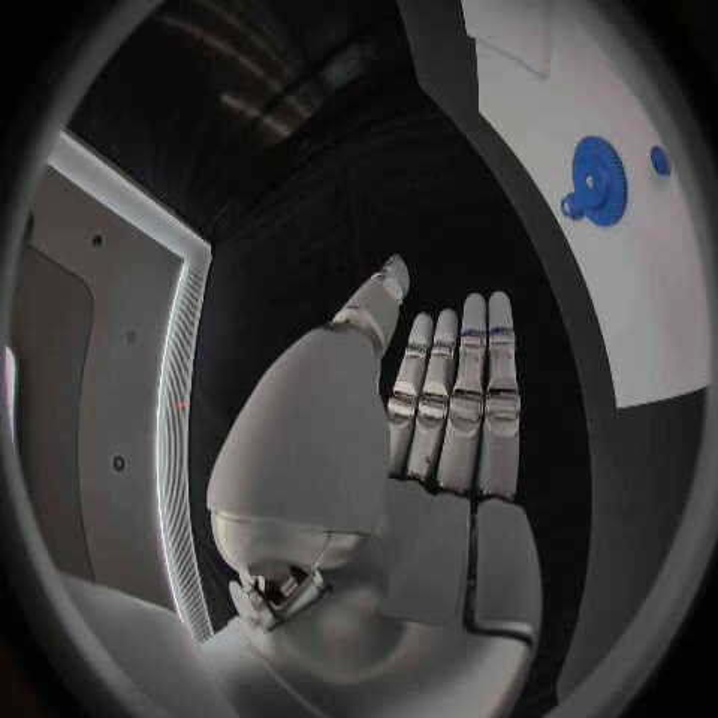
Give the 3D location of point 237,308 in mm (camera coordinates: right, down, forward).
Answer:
(-671, -219, 958)

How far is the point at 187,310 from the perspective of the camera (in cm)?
108.5

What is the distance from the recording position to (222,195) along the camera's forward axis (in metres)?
0.962

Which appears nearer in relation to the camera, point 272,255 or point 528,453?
point 528,453

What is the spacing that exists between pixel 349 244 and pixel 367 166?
1.186ft

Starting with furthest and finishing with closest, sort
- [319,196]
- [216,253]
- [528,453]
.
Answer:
[216,253], [319,196], [528,453]

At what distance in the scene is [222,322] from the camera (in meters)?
1.006

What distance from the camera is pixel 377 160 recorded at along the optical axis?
0.750 meters

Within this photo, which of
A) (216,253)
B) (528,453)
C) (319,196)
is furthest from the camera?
(216,253)

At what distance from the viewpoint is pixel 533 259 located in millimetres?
442

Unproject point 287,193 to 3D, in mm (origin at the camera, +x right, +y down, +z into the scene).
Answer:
(-412, -749, 948)

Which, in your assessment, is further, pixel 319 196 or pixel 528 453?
pixel 319 196

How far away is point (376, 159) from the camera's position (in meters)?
0.754

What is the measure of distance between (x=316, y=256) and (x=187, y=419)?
1.236 m

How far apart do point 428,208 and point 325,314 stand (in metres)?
0.494

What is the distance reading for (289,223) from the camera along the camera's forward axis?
893 mm

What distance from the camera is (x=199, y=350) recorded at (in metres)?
1.091

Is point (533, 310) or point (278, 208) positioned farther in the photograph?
point (278, 208)

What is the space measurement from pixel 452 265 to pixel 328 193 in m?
0.642

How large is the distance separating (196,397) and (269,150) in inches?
50.80

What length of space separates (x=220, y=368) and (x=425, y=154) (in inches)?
51.75

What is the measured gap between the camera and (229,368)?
3.005 feet

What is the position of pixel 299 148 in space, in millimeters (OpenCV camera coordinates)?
(-345, -954, 871)
